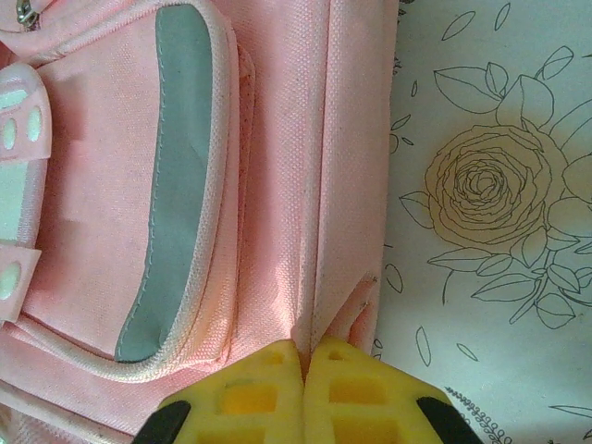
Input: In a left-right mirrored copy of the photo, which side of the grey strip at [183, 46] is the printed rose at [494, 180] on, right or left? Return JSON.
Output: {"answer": "left"}
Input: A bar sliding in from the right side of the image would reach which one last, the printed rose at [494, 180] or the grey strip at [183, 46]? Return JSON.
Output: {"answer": "the grey strip"}
